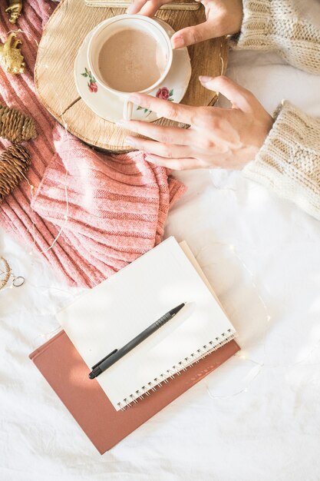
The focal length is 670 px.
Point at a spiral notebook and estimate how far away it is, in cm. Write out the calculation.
Position in the image: (141, 310)
Opposite edges: (86, 362), (206, 283)
Apparent size = sqrt((206 - 86)**2 + (362 - 283)**2) = 144 px
Physical size ~ 18.0 cm
Depth = focal length * physical size / apparent size = 670 * 18.0 / 144 = 83.8 cm
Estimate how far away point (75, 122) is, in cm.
82.6
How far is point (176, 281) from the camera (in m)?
0.85
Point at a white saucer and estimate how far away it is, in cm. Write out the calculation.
Position in the image: (113, 101)
Opposite edges: (77, 91), (189, 77)
Apparent size = sqrt((189 - 77)**2 + (91 - 77)**2) = 113 px
Physical size ~ 13.4 cm
Depth = focal length * physical size / apparent size = 670 * 13.4 / 113 = 79.5 cm
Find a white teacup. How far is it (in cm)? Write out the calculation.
Position in the image: (116, 28)
Opposite edges: (124, 119), (136, 14)
Apparent size = sqrt((136 - 124)**2 + (119 - 14)**2) = 106 px
Physical size ~ 12.1 cm
Depth = focal length * physical size / apparent size = 670 * 12.1 / 106 = 76.5 cm
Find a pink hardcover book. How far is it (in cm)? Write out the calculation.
Position in the image: (95, 398)
Opposite edges: (51, 386), (230, 356)
Apparent size = sqrt((230 - 51)**2 + (386 - 356)**2) = 181 px
Physical size ~ 22.8 cm
Depth = focal length * physical size / apparent size = 670 * 22.8 / 181 = 84.4 cm
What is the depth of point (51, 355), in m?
0.85
